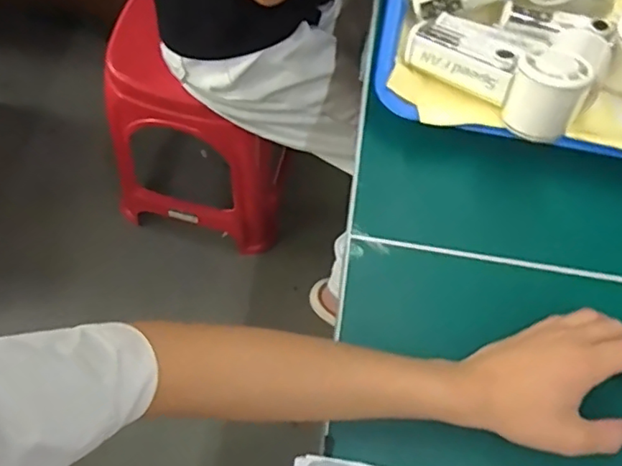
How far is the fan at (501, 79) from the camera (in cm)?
49.4
